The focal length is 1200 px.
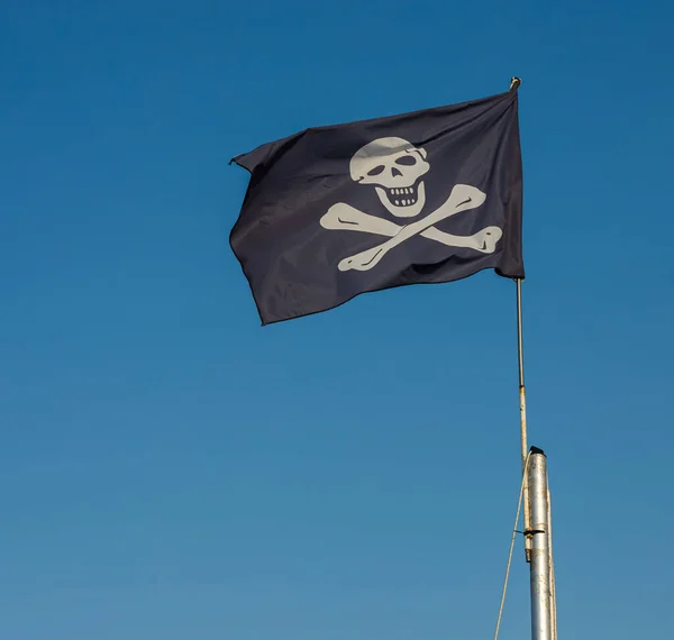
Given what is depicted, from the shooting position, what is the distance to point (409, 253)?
1501cm

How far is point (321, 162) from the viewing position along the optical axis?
52.7ft

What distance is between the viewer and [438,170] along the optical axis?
51.9 ft

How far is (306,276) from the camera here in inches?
602

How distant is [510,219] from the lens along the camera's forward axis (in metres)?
15.2

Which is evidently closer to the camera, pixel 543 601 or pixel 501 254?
pixel 543 601

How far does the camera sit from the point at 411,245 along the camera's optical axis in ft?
49.4

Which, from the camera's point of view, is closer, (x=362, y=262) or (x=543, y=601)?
(x=543, y=601)

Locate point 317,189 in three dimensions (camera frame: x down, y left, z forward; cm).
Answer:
(-174, 26, 1596)

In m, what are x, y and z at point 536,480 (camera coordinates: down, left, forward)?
(1.69, -2.11, 12.66)

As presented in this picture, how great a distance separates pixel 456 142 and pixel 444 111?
455 mm

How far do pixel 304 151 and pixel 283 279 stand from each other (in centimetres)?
192

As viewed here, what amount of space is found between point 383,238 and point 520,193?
73.2 inches

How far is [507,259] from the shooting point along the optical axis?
14.7 m

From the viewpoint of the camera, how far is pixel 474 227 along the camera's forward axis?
1505 centimetres

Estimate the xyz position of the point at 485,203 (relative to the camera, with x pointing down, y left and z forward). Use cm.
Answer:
(-148, -190, 1530)

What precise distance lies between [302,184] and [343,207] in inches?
25.7

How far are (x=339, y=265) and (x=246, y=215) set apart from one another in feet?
4.97

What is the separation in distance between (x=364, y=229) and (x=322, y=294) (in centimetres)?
105

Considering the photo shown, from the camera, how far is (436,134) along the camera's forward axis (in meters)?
16.0

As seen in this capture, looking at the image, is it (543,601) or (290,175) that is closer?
(543,601)
